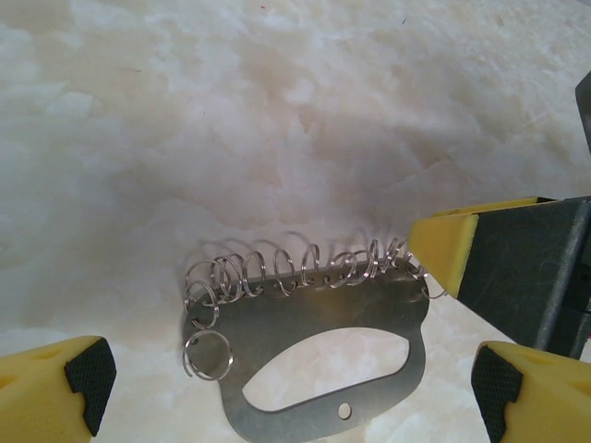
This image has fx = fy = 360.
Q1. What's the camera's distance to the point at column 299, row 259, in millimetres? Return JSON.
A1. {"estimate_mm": 206}

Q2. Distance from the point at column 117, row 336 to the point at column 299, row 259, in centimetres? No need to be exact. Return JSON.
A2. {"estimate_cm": 10}

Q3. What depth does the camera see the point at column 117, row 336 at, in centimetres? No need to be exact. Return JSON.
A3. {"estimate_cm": 16}

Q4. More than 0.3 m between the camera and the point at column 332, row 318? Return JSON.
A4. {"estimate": false}

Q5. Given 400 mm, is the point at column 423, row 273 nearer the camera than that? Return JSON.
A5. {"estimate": true}

